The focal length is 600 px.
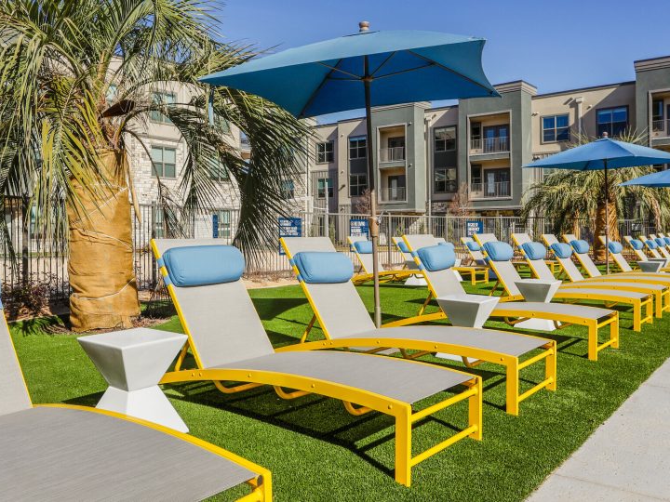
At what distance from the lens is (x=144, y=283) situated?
11753 millimetres

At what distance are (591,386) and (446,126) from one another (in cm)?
3489

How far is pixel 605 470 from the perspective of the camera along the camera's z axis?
2970 millimetres

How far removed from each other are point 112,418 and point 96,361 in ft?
3.01

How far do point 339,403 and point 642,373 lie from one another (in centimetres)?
254

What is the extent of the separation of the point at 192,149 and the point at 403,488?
573cm

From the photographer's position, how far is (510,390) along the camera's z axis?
3.82m

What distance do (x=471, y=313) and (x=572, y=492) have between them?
2.45 metres

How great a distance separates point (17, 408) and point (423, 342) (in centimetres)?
250

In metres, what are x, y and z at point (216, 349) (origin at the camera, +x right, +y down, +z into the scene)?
(-0.80, 0.66, 4.00)

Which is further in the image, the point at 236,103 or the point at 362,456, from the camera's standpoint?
the point at 236,103

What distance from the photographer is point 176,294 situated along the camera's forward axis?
411 cm

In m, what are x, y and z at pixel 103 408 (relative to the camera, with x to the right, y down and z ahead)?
(-1.32, 0.90, 3.36)

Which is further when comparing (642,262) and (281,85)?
(642,262)

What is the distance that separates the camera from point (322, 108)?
670 cm

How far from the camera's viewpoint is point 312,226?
50.0 feet

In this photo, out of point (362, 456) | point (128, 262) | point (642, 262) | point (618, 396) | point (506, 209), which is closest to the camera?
point (362, 456)

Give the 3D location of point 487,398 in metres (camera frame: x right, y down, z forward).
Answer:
(1.05, 1.02, 4.21)

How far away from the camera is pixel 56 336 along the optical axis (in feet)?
21.5

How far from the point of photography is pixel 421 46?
424 cm

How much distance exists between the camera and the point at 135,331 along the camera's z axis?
3592mm

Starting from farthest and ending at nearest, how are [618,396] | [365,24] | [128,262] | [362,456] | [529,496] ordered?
[128,262], [365,24], [618,396], [362,456], [529,496]
